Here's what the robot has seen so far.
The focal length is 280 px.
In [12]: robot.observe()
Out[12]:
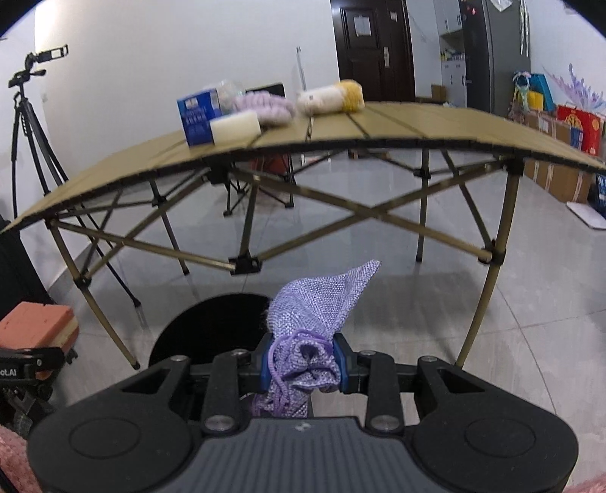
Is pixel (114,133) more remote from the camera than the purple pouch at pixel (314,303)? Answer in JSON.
{"estimate": true}
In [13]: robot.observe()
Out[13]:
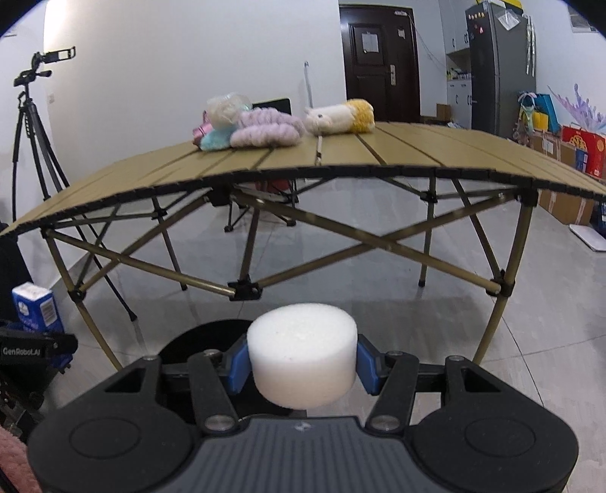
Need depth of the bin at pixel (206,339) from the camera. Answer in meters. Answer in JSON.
{"estimate_m": 0.402}
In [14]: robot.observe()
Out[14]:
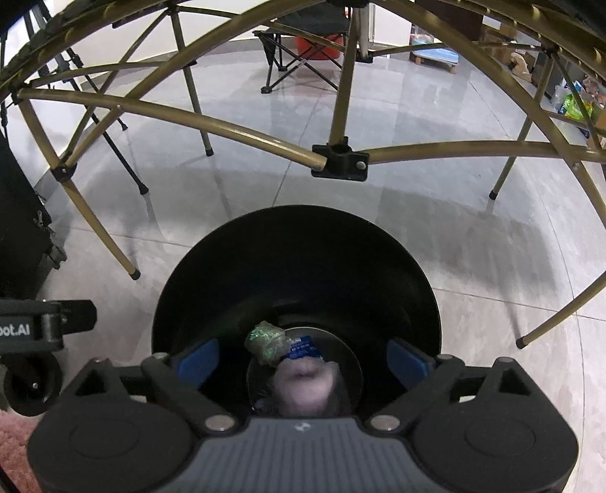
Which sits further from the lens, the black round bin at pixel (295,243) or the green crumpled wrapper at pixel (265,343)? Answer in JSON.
{"estimate": "green crumpled wrapper"}
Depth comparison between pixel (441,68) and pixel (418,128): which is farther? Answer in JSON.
{"estimate": "pixel (441,68)"}
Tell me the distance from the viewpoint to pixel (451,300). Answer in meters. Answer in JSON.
{"estimate_m": 0.486}
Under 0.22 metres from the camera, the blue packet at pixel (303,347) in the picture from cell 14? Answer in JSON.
{"estimate": false}
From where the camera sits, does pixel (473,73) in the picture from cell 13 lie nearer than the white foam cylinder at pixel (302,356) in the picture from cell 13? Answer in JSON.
{"estimate": false}
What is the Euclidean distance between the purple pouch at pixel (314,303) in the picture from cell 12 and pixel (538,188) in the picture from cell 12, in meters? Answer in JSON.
{"estimate_m": 2.036}
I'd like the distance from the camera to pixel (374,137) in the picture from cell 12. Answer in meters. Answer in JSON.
{"estimate_m": 0.235}
